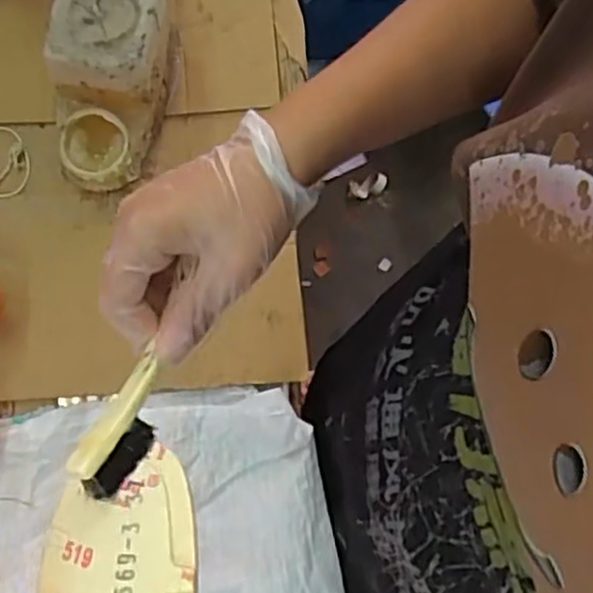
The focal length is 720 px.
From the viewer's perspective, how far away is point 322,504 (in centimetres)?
69.9

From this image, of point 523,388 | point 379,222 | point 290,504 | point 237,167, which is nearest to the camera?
point 523,388

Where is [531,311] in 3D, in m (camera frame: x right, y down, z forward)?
(0.080, 0.004, 0.263)

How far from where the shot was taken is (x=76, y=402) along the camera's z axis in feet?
2.315

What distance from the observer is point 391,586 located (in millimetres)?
486

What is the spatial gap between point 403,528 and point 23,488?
409mm

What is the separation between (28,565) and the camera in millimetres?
660

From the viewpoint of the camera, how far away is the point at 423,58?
38.0 centimetres

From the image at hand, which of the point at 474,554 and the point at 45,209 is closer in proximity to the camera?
the point at 474,554

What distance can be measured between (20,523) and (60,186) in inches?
13.33

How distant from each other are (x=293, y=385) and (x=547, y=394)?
0.477 meters

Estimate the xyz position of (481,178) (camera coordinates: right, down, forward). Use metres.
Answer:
(0.073, -0.048, 0.297)

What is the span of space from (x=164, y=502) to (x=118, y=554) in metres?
0.029

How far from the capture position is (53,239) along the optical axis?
2.396 feet

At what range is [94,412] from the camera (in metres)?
0.701

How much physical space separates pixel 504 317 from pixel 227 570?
1.656 feet

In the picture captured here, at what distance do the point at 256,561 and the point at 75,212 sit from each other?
391 millimetres

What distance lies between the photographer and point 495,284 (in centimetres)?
28.3

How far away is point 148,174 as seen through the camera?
0.759 meters

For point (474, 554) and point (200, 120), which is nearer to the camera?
point (474, 554)

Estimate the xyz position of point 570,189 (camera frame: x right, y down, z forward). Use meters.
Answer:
(0.088, -0.036, 0.247)

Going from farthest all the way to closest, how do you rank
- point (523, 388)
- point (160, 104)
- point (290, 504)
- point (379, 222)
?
point (379, 222) > point (160, 104) > point (290, 504) > point (523, 388)

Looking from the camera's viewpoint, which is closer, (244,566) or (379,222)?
(244,566)
